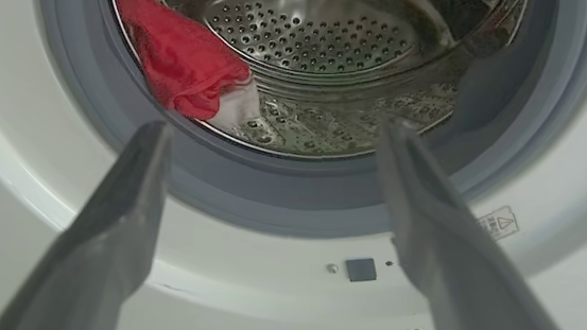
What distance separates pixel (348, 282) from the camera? 44.4 cm
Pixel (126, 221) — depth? 8.8 cm
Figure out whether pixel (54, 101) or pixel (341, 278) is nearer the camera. Pixel (54, 101)
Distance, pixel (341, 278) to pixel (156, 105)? 20.7 cm
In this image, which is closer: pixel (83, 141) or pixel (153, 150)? Pixel (153, 150)
